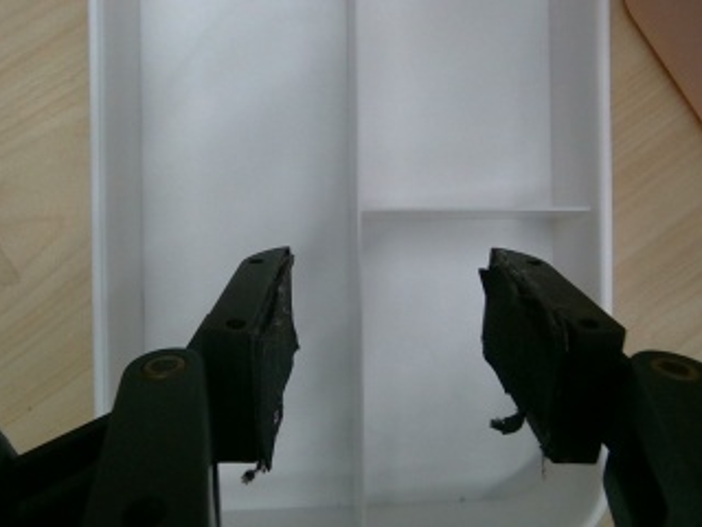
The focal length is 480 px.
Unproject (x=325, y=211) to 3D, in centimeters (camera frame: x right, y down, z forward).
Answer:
(-0.9, -1.9, 17.2)

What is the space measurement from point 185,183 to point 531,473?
165mm

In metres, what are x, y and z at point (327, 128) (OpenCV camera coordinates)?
(-0.008, -0.049, 0.172)

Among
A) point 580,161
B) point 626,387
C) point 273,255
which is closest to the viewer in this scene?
point 626,387

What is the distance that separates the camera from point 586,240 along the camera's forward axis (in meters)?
0.158

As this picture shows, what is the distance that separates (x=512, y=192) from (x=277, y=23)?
105 mm

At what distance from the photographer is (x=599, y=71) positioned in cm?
15.6

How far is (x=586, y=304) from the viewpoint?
0.082 m

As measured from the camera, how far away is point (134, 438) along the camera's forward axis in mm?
58

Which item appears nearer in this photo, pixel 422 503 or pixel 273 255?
pixel 273 255

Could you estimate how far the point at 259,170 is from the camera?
0.170 meters

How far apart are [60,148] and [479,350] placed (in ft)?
0.544

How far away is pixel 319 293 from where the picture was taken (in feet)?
0.564

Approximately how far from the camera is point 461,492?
17.5 cm

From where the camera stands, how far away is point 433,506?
17.4cm

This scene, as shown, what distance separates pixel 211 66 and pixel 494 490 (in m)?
0.186

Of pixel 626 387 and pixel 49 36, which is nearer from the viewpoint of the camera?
pixel 626 387

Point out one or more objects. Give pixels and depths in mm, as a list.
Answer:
- white divided tray (248, 165): 170 mm
